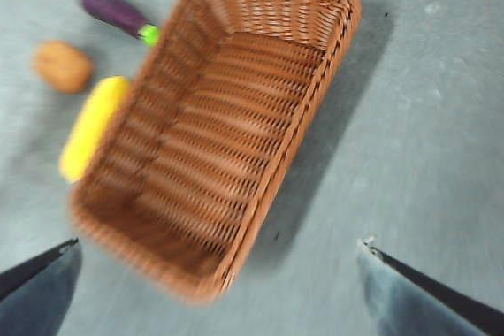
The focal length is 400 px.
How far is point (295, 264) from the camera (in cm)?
34.8
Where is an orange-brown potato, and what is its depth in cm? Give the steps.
Location: (64, 65)
Opposite edges: (50, 86), (74, 46)
Size in pixels = √((74 - 50)² + (86 - 46)²) = 47 px
Physical size ≈ 5.9 cm
Distance from the camera = focal length × physical size / size in pixels = 400 × 5.9 / 47 = 50.2 cm
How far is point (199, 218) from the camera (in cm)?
38.7
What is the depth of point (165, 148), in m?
0.43
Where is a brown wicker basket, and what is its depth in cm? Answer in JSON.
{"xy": [221, 121], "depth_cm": 41.5}
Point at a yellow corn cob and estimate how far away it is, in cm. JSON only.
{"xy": [95, 125], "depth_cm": 43.8}
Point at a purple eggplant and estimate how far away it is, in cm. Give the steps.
Location: (116, 11)
Opposite edges: (115, 26), (127, 2)
Size in pixels = √((127 - 115)² + (26 - 2)²) = 27 px
Physical size ≈ 3.2 cm
Distance from the camera = focal length × physical size / size in pixels = 400 × 3.2 / 27 = 47.4 cm
